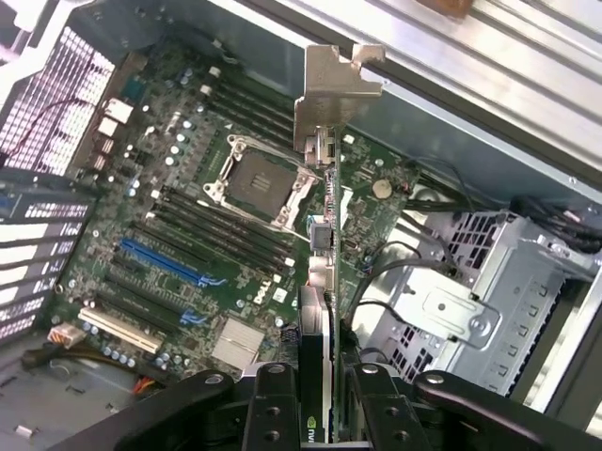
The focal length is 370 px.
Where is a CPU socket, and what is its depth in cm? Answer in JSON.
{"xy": [261, 183], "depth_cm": 37.8}
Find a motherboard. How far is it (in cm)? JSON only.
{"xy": [186, 272], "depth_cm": 37.3}
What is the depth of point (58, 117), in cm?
29.7
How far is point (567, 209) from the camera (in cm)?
29.7
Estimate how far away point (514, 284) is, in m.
0.31
